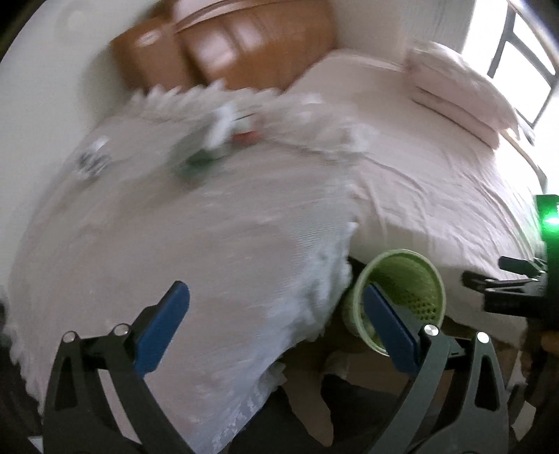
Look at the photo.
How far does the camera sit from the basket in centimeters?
Approximately 55.6 cm.
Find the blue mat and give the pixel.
I can't spot any blue mat.
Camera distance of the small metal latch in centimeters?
I can't answer that: there isn't a small metal latch in the photo.
